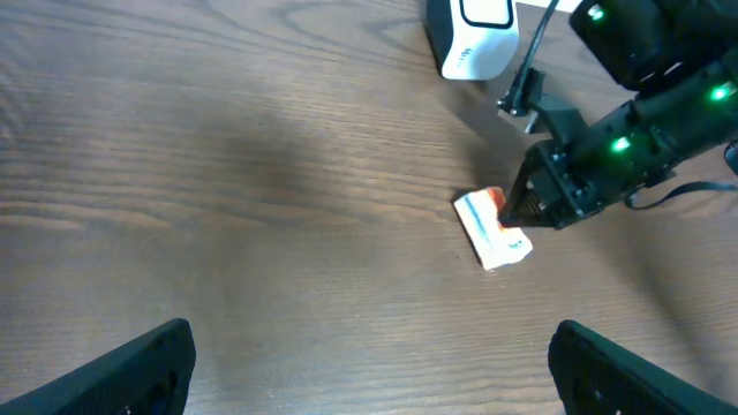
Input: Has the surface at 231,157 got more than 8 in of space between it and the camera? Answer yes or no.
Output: Yes
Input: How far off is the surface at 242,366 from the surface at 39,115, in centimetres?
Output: Somewhere around 26.4 cm.
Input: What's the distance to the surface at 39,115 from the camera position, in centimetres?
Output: It's about 30.5 cm away.
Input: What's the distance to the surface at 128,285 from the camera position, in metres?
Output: The camera is 0.279 m from the surface at 128,285.
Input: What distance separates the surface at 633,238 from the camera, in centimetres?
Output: Somewhere near 44.8 cm.
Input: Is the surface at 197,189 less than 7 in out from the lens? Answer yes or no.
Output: No
